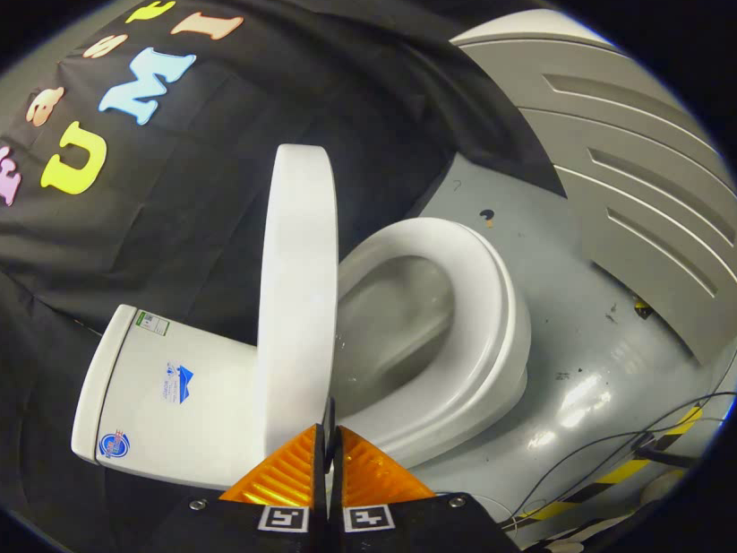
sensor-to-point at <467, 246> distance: 31.7cm.
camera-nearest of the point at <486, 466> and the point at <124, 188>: The point at <486, 466>.
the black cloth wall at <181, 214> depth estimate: 91.0cm.
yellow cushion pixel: Yellow cushion not found.
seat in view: Yes.
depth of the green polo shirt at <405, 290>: Not in this picture.
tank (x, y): <163, 402>
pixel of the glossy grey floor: <575, 367>
